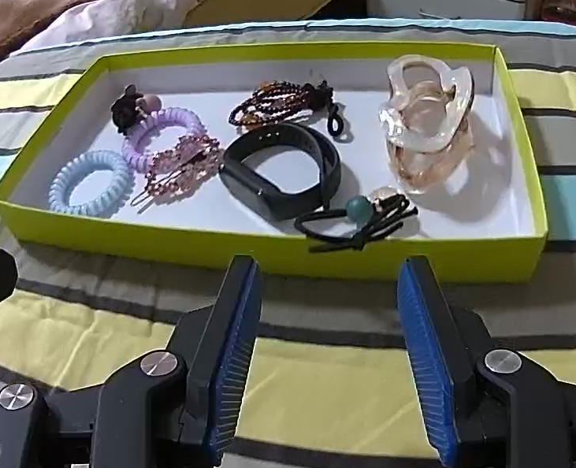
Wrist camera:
[INFO] the spot at pixel x=187, y=406 range from camera (centimeters): 7.8
[INFO] the spot at pixel x=380, y=16 distance from the spot at pixel x=213, y=288 (centimeters): 100.4
[INFO] lens-to-spot at pixel x=145, y=98 distance (centimeters): 30.1
